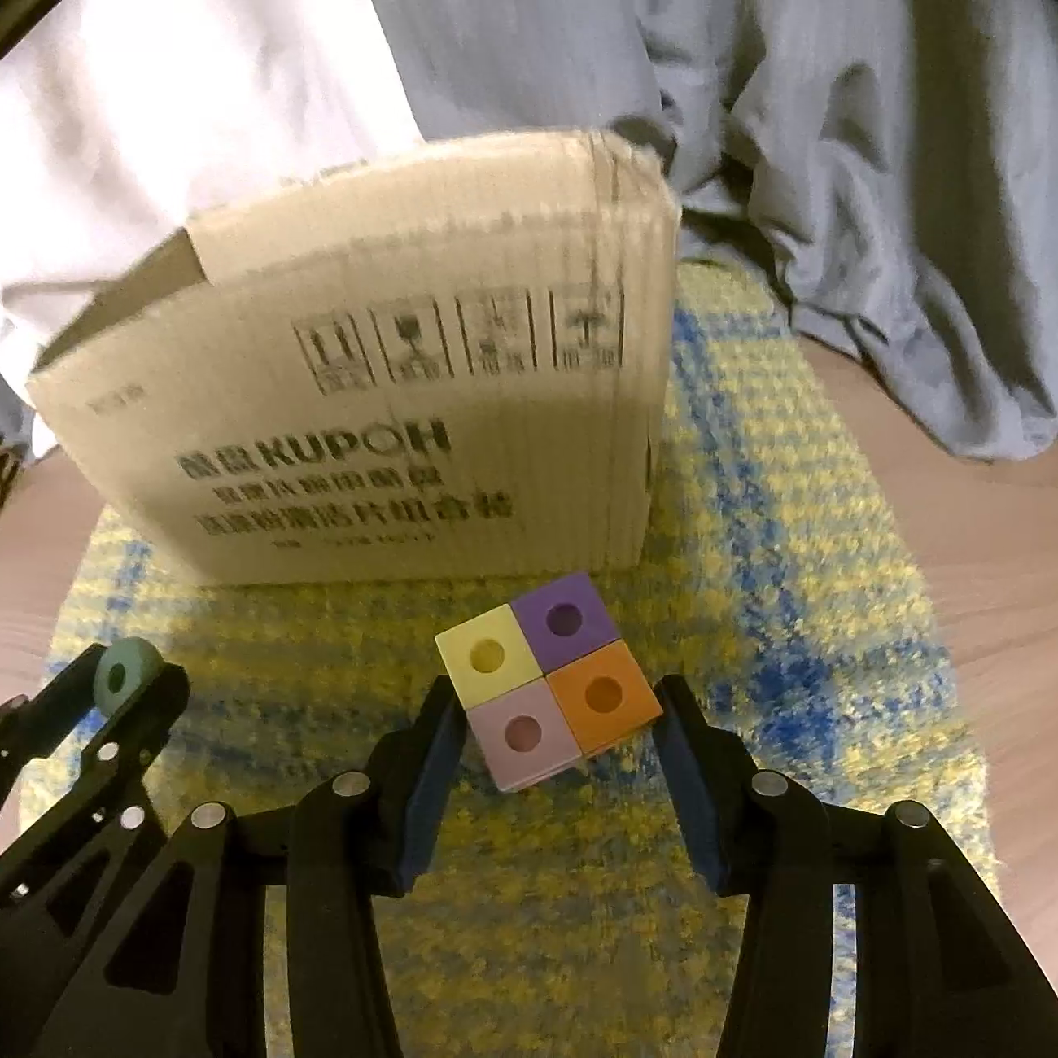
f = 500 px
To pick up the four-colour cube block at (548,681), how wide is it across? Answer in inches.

Best guess: 1.5 in.

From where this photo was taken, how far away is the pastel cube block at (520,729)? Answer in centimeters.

About 10.3 cm from the camera.

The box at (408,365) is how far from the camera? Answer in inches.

The box at (408,365) sits about 4.6 in away.

